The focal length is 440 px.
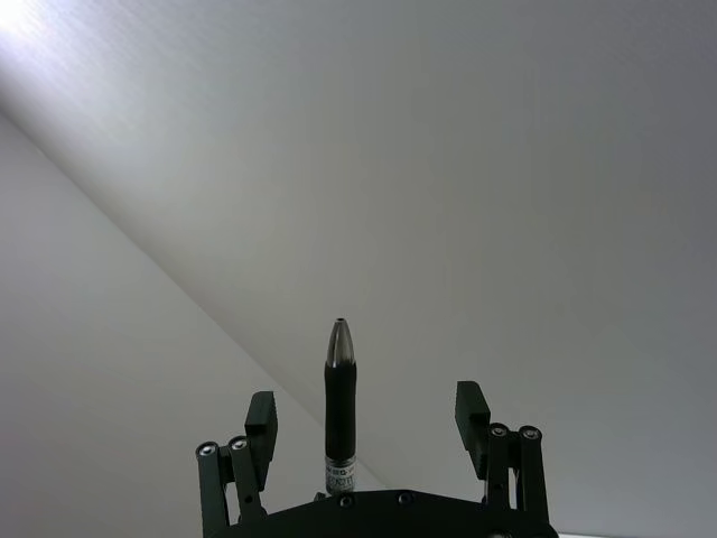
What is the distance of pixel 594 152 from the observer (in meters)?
0.223

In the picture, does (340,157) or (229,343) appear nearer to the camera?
(340,157)

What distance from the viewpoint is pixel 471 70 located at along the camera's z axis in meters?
0.235

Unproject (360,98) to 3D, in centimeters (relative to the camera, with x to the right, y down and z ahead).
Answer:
(0.3, -11.4, 29.4)

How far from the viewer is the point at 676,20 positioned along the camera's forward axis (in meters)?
0.171

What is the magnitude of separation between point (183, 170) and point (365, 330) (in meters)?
0.295

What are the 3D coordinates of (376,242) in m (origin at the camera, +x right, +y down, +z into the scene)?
(0.018, -0.023, 0.384)

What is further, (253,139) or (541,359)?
(253,139)

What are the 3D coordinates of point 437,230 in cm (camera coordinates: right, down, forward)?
(6.1, -2.9, 33.0)

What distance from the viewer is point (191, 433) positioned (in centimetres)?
77.9

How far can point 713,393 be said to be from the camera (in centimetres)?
27.0

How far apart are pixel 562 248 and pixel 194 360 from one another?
2.392ft

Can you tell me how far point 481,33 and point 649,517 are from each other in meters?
0.433

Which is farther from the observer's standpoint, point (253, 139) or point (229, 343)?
point (229, 343)

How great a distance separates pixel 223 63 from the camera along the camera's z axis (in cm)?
36.0

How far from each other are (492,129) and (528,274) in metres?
0.107

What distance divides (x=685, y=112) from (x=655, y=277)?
3.76 inches

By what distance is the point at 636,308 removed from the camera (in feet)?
0.871

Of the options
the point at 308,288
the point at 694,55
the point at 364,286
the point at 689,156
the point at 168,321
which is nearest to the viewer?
the point at 694,55

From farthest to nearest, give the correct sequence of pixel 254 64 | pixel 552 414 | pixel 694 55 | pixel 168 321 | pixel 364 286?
pixel 168 321, pixel 364 286, pixel 552 414, pixel 254 64, pixel 694 55

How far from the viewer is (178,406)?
79.0cm

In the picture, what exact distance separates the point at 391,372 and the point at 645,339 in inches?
11.64

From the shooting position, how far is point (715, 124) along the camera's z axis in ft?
0.603
